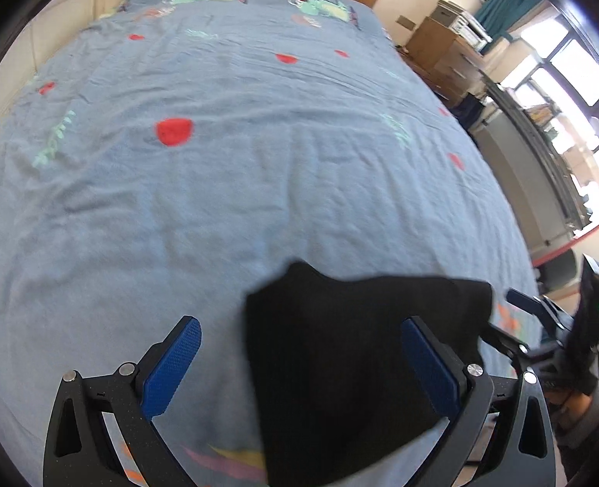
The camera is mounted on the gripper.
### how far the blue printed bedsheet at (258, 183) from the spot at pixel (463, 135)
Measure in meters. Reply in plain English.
Straight-line distance, the blue printed bedsheet at (258, 183) to the spot at pixel (463, 135): 0.677 m.

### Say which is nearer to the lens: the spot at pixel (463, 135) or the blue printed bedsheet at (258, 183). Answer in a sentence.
Between the blue printed bedsheet at (258, 183) and the spot at pixel (463, 135), the nearer to the camera turns out to be the blue printed bedsheet at (258, 183).

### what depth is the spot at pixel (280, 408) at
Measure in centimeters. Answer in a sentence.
From the viewpoint of this photo, the spot at pixel (280, 408) is 14.2 cm away.

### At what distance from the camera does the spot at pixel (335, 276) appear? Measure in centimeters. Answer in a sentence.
In this image, the depth of the spot at pixel (335, 276) is roughly 21.3 cm.

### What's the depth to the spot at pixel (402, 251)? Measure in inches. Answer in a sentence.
From the viewpoint of this photo, the spot at pixel (402, 251) is 9.9 in away.

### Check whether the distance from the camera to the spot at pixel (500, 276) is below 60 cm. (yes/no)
yes

